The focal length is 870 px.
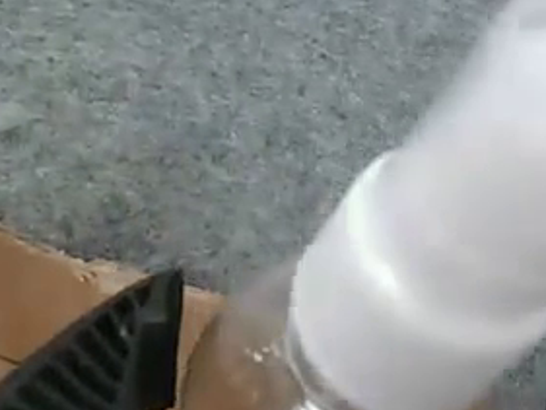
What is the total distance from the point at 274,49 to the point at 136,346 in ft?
0.591

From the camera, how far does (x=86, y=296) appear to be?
176 mm

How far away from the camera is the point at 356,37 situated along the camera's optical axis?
0.288 metres

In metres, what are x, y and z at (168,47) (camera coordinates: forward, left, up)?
(0.273, 0.033, 0.050)

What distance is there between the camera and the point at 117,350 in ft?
0.373

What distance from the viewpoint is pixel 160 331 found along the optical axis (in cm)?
11.8

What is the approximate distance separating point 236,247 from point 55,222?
4.8cm

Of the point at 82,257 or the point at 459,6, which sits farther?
the point at 459,6

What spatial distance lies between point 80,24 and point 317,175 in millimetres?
90

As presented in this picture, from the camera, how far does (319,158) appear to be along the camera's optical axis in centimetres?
25.8

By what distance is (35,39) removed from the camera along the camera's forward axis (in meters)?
0.267

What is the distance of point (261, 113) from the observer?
0.865 feet

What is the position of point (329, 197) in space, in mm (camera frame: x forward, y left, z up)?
(251, -16, 2)

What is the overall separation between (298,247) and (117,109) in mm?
68

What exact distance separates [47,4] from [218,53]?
57 millimetres

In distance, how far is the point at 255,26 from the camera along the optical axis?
0.933 ft

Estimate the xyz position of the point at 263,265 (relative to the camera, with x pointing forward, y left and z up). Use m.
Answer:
(0.235, 0.003, -0.016)

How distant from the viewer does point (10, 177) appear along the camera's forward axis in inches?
9.36

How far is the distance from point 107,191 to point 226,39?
0.228 feet
